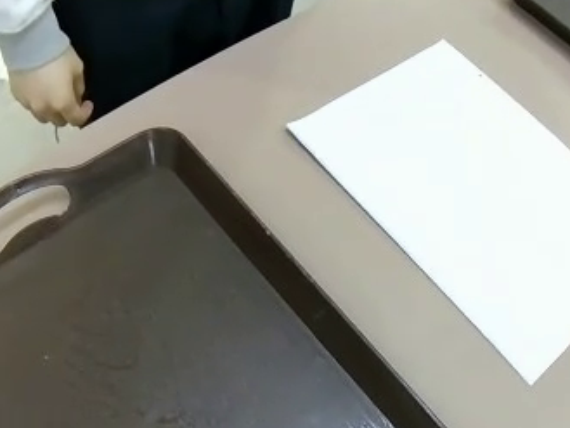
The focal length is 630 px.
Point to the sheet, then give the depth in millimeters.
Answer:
[472,200], 521 millimeters

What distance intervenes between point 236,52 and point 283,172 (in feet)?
0.48

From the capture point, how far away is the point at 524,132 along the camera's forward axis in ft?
1.87

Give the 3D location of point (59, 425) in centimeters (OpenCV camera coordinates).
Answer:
(-15.7, 14.2, 39.4)

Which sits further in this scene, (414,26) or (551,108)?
(414,26)

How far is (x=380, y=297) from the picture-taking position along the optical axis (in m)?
0.47

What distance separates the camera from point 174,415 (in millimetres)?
405

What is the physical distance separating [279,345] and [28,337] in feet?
0.61

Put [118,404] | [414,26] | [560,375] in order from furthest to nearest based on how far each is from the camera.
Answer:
[414,26] > [560,375] > [118,404]

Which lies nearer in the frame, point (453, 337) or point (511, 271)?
point (453, 337)

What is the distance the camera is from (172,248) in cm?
47.1

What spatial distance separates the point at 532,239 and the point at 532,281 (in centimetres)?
4.1

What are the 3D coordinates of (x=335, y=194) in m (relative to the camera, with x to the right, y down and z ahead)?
(0.041, -0.016, 0.513)

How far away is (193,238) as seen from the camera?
477 millimetres

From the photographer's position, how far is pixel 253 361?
42.9 cm

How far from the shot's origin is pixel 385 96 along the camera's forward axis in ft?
1.89

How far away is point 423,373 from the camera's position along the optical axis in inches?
17.21

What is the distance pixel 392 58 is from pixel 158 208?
28.0cm
